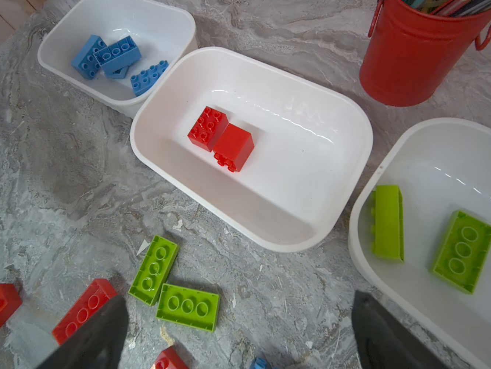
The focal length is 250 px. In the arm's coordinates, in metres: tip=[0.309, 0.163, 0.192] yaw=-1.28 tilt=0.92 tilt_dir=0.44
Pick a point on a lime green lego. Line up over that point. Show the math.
Lime green lego: pixel (460, 259)
Spot straight below the gripper: (274, 300)
Error right in the picture ≈ 0.175 m
Error up in the picture ≈ 0.035 m
Picture right, in the arm's axes = (cos(yaw), sin(yaw)) = (cos(-1.28), sin(-1.28)) = (0.287, -0.958)
Picture up, in the arm's axes = (-sin(yaw), cos(yaw)) = (0.958, 0.287)
Move = error right · picture right + error up · picture up = 0.175 · (0.287, -0.958) + 0.035 · (0.958, 0.287) = (0.084, -0.158) m
Target = tip + move = (0.309, 0.163) + (0.084, -0.158) = (0.393, 0.005) m
Distance to move = √(0.084² + (-0.158)²) = 0.179 m
Lined up to begin with (within 0.02 m)? 0.179 ≥ 0.02, so no
